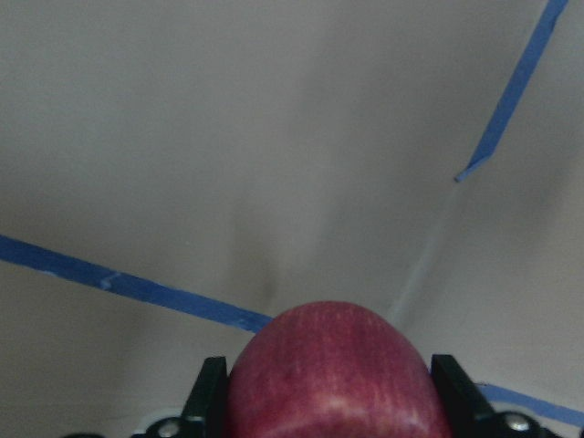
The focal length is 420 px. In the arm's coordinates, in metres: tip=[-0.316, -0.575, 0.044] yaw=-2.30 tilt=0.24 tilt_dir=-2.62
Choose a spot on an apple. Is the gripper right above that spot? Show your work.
Apple: at (327, 371)
Going straight down, the gripper lands at: (299, 323)
Error right in the image ≈ -0.010 m, after correcting for the viewing angle (in raw pixels, the point is right of the landing spot)
Error up in the image ≈ 0.022 m, after correcting for the viewing angle (in raw pixels, the point is below the landing spot)
Image right, in the arm's axes = (cos(yaw), sin(yaw)) = (cos(-2.30), sin(-2.30)) = (-0.666, -0.746)
Image up, in the arm's axes = (-sin(yaw), cos(yaw)) = (0.746, -0.666)
Move = error right · image right + error up · image up = -0.010 · (-0.666, -0.746) + 0.022 · (0.746, -0.666) = (0.023, -0.007) m
New position = tip + move = (-0.316, -0.575) + (0.023, -0.007) = (-0.293, -0.582) m
Distance to move = √(0.023² + (-0.007)²) = 0.024 m
Lined up (within 0.02 m)? 0.024 ≥ 0.02, so no
